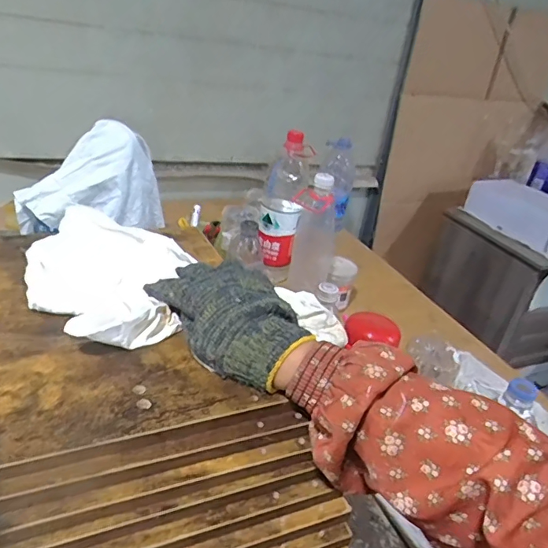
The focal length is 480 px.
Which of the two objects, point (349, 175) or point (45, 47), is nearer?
point (45, 47)

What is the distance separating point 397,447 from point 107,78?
112.3 cm

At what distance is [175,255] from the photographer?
0.489m

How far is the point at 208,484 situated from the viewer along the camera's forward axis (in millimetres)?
333

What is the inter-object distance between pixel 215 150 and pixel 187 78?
0.672ft

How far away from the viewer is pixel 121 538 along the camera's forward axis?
30.6 centimetres

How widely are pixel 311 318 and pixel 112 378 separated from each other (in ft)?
0.596

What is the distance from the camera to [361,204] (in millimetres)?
1569

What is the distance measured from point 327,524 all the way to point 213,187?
1.154m

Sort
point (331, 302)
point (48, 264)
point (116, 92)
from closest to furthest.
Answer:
point (48, 264)
point (331, 302)
point (116, 92)

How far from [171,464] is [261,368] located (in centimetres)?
8.9

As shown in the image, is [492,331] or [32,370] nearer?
[32,370]

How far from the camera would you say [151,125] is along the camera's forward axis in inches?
49.93

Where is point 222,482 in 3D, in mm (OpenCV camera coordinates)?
(-36, 145, 337)

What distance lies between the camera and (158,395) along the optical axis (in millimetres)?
353

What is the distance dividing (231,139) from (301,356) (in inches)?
41.78

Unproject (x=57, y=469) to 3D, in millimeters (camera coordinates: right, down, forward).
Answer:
(-132, 119, 295)

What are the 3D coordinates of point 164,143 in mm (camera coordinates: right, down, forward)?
(-299, -355, 1316)

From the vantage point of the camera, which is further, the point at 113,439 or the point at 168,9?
the point at 168,9

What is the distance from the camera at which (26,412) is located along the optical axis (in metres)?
0.324

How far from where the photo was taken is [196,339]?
14.78 inches

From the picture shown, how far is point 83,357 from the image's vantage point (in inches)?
14.88

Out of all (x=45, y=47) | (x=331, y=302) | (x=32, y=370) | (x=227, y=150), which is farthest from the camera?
(x=227, y=150)
